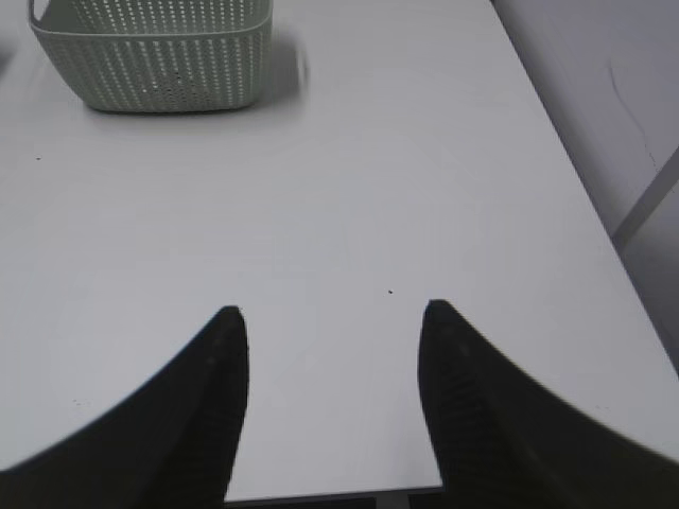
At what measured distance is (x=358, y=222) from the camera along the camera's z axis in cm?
43.1

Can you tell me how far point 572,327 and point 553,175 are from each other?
0.503 ft

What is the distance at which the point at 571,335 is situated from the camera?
1.227ft

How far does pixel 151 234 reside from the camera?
418mm

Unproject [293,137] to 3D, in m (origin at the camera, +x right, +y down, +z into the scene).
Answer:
(-0.046, -0.093, 0.493)

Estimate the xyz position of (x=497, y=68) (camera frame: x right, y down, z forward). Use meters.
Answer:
(0.169, -0.181, 0.569)

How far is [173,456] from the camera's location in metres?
0.067

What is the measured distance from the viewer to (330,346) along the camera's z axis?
0.363 metres

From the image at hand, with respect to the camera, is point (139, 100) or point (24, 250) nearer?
point (24, 250)

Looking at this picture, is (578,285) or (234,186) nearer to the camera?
(578,285)

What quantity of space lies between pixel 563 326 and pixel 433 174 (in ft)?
0.555

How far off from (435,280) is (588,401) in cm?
12.9

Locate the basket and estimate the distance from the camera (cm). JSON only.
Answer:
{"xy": [154, 65], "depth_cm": 45.2}

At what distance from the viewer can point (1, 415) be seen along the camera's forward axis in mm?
330

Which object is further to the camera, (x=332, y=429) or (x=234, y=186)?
(x=234, y=186)

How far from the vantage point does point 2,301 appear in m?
0.379

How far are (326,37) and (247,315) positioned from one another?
14.23 inches

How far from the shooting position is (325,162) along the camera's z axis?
0.473m
